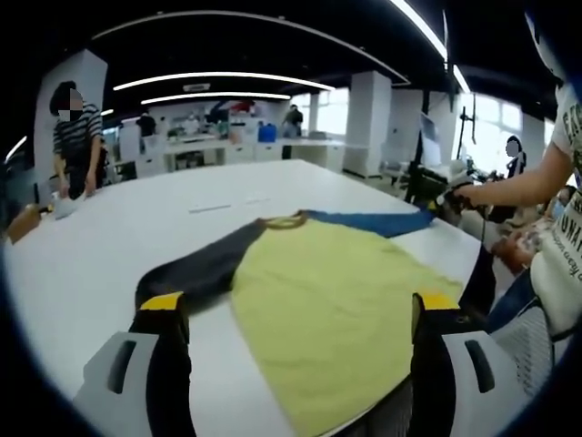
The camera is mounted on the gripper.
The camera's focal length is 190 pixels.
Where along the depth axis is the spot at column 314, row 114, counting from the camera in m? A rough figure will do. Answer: 5.2
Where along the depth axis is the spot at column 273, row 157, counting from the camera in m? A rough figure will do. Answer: 2.5
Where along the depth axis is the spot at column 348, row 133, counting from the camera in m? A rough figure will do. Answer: 4.0
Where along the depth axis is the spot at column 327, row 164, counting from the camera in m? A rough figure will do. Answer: 3.1
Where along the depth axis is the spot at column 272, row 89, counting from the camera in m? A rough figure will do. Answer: 5.1
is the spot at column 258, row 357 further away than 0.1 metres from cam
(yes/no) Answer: Yes
